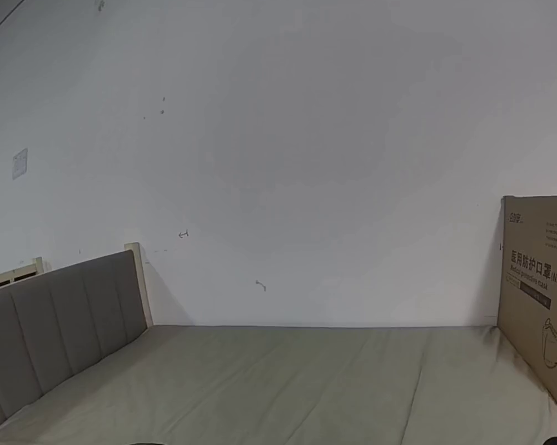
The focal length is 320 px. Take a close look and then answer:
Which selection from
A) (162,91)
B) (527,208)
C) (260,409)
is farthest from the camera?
(162,91)

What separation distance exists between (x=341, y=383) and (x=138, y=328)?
0.975 m

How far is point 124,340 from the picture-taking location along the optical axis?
1185 millimetres

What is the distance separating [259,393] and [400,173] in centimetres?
84.5

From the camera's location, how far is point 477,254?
0.978 m

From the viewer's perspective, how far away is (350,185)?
111.1cm

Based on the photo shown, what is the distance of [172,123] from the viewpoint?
4.332ft

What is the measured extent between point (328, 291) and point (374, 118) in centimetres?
65.9

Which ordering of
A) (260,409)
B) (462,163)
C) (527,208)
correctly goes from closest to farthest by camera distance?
(260,409) < (527,208) < (462,163)

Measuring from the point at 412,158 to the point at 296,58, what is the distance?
23.01 inches

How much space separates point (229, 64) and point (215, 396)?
47.16 inches

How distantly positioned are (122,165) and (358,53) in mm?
1111

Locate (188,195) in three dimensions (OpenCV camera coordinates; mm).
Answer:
(-376, -119, 1309)

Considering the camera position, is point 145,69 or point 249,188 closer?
point 249,188

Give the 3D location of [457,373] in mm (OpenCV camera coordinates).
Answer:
(463, 386, 663)

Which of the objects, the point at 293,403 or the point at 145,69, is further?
the point at 145,69

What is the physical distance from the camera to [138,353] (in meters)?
1.050

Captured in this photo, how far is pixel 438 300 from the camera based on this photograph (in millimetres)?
1024

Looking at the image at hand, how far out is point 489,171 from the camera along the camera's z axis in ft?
3.133

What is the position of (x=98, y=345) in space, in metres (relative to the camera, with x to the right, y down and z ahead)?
(-0.715, 0.414, 1.050)

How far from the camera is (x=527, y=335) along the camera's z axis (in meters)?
0.673

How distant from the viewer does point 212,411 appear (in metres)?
0.647

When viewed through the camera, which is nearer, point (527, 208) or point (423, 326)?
point (527, 208)
